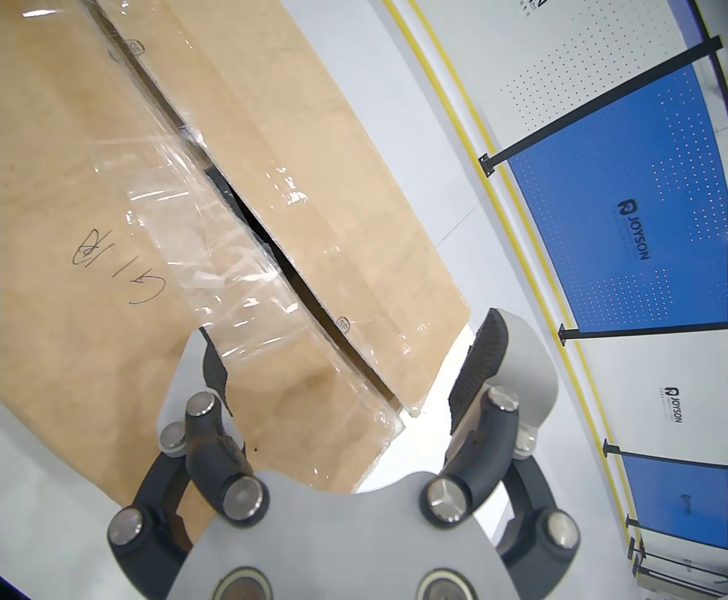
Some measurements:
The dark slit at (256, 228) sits 0.142 m from the camera.
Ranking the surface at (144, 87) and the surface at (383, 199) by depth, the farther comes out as the surface at (383, 199).
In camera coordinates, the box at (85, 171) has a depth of 0.105 m.
